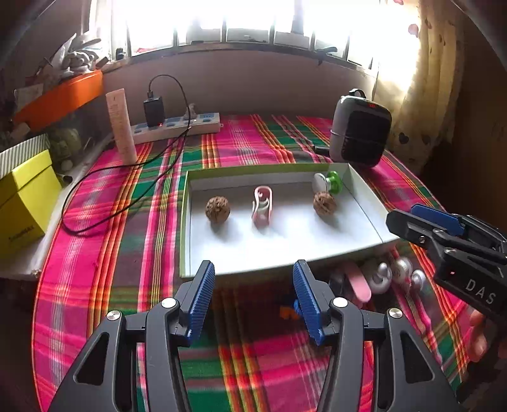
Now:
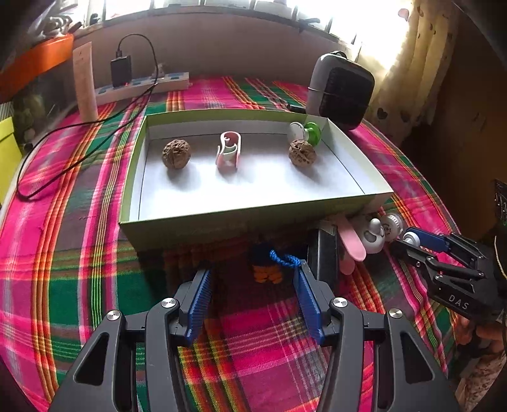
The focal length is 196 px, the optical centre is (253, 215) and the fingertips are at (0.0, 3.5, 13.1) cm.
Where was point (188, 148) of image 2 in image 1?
[228, 205]
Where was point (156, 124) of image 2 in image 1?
[197, 178]
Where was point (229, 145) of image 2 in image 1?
[262, 200]
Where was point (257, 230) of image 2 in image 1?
[286, 279]
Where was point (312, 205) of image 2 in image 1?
[329, 260]
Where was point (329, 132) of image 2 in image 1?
[350, 177]
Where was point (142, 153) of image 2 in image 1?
[188, 206]
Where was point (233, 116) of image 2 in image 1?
[264, 170]
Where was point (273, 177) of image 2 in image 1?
[301, 230]
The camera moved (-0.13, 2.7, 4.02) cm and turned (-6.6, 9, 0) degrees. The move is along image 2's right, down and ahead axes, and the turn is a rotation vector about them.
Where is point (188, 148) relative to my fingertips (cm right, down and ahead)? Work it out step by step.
Same point in image 1: (228, 205)
Lens distortion: too large to triangulate
Estimated depth ≈ 16.5 cm
Right of the camera ≈ -6.0 cm
Down from the camera ≈ -6.1 cm
Offset = (right, down, depth) − fingertips = (-6.0, -6.1, 16.5) − (0.0, 3.5, 13.1) = (-6.0, -9.6, 3.4) cm
Between the fingers? no
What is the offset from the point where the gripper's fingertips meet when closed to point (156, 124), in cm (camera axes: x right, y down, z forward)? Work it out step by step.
Same point in image 1: (197, 178)
Lens distortion: too large to triangulate
Estimated depth ≈ 18.2 cm
Right of the camera ≈ -10.8 cm
Down from the camera ≈ -10.2 cm
Offset = (right, down, depth) − fingertips = (-10.8, -10.2, 18.2) − (0.0, 3.5, 13.1) = (-10.8, -13.7, 5.1) cm
Between the fingers? no
